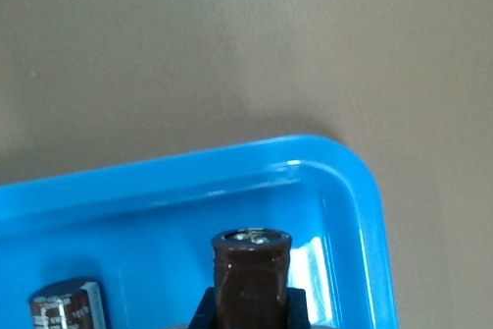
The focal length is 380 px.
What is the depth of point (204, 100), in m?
0.19
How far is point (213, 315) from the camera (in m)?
0.14
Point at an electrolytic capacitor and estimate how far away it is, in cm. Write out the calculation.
Position in the image: (251, 294)
Edge pixels: (217, 319), (286, 319)
Span in the image = 286 - 217 = 69 px
True span ≈ 2.4 cm
Depth = focal length · true span / span in the image = 380 · 2.4 / 69 = 13.2 cm
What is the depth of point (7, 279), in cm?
19.1
